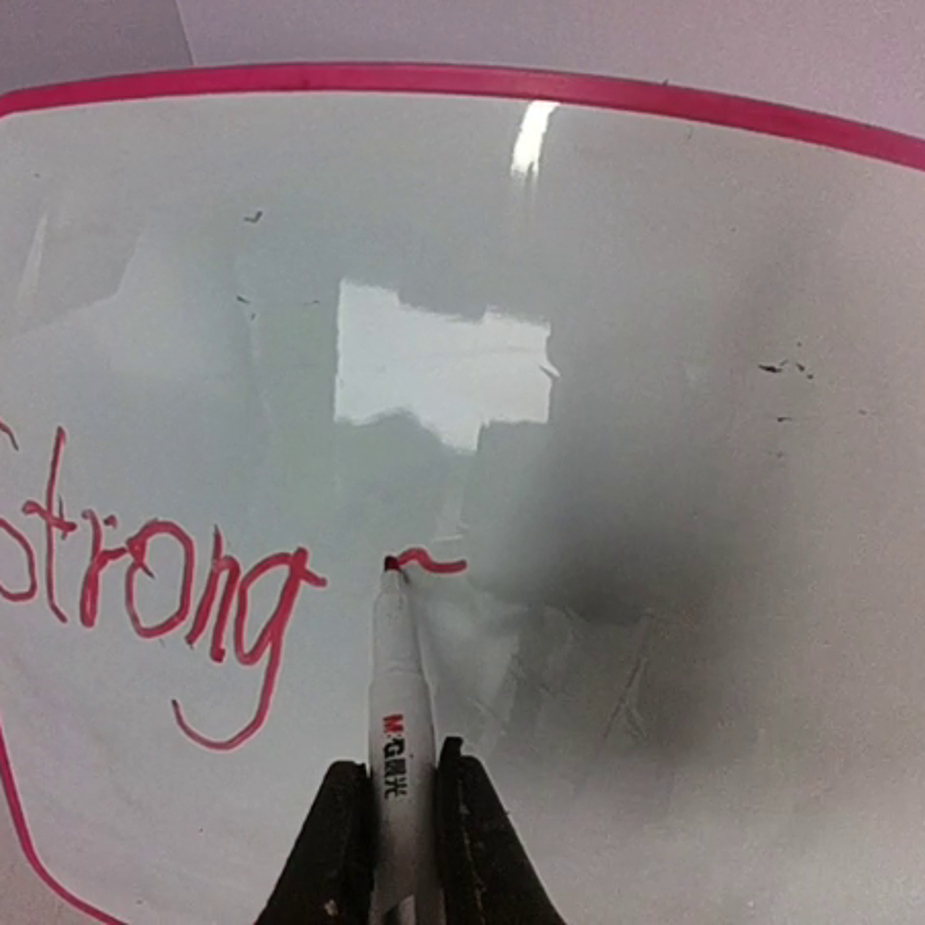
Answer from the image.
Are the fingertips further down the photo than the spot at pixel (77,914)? No.
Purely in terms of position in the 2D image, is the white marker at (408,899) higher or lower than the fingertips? The white marker at (408,899) is lower in the 2D image.
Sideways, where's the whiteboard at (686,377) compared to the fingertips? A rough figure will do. Roughly 2 in to the right.
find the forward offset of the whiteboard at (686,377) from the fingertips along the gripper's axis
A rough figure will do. Around 2 in to go.
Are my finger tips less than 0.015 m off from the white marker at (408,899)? no
